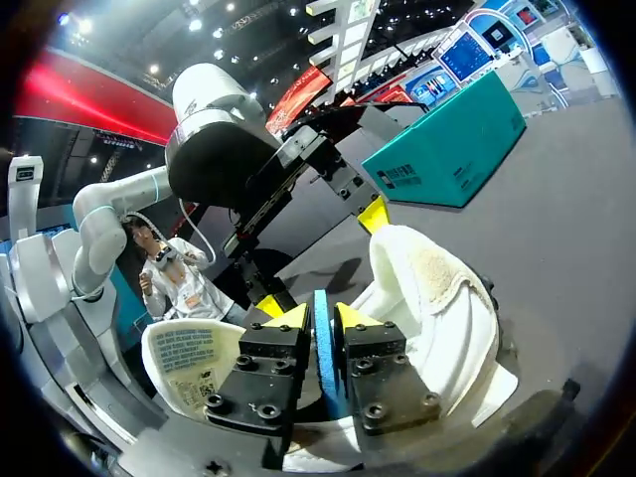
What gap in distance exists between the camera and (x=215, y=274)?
94.86 inches

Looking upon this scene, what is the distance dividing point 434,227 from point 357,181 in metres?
0.23

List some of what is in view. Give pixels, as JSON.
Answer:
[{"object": "thin blue insole", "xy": [322, 348]}]

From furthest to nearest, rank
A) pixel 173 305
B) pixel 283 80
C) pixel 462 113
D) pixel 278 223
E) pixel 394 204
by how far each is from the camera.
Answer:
pixel 283 80, pixel 278 223, pixel 173 305, pixel 394 204, pixel 462 113

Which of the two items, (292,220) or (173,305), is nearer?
(173,305)

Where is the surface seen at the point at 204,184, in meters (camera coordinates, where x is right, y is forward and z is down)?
(-0.084, 0.130, -0.032)

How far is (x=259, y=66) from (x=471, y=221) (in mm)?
6618

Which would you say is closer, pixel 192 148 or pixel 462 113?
pixel 192 148

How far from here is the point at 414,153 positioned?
0.963 ft

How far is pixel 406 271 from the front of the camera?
2.72 inches

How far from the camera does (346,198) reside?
5.38 inches

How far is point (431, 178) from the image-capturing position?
0.987 feet

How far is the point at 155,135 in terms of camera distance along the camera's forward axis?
375.8cm

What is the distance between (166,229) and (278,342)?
618.1 centimetres

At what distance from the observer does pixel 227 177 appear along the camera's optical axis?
0.14 m

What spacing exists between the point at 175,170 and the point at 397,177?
424mm

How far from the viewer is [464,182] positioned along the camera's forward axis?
263mm

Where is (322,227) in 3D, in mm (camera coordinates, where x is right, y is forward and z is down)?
(-1, 2609, -28)
